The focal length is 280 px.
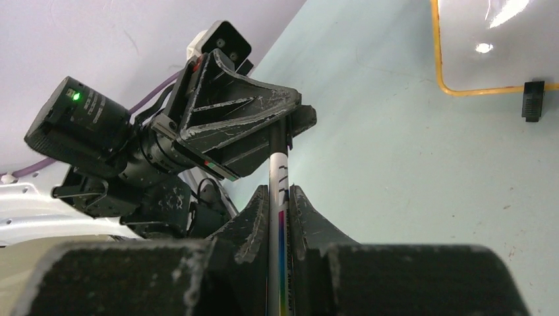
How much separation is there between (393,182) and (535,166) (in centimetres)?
12.4

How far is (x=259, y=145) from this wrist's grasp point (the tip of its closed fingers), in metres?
0.054

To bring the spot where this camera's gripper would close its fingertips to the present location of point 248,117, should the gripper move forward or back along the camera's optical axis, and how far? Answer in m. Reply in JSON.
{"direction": "forward", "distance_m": 0.024}

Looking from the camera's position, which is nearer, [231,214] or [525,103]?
[525,103]

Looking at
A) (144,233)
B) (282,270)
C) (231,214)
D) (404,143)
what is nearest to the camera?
(282,270)

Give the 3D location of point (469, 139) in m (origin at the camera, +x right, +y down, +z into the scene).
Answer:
(0.193, -0.021, 0.290)

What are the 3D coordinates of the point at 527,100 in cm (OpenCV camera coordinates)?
(21.7, -5.2, 24.7)

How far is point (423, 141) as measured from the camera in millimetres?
320

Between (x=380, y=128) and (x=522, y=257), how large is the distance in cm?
19.4

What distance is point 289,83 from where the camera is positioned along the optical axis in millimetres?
530

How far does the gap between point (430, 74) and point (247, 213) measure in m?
0.340

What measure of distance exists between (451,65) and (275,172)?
24.9cm

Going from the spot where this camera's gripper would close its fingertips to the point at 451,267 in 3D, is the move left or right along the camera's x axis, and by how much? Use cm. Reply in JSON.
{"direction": "right", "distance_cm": 2.0}

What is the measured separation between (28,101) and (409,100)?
64.1cm

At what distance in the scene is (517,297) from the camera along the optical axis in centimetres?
3.0

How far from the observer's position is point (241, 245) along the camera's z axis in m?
0.074

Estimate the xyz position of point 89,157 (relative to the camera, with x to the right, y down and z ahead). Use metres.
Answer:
(-0.157, -0.002, 0.230)

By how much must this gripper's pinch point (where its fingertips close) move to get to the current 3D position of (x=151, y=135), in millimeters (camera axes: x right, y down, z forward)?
(-110, -37, 90)

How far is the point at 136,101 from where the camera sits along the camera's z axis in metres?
0.602

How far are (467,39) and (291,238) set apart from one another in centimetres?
27.8

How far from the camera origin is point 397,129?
0.347 m

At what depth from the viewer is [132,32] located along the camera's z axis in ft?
1.767

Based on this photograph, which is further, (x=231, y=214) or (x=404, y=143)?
(x=231, y=214)

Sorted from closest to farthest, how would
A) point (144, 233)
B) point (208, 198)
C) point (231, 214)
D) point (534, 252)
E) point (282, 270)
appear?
point (282, 270), point (534, 252), point (144, 233), point (231, 214), point (208, 198)

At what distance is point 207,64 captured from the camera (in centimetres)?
23.1

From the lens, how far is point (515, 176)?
25.2cm
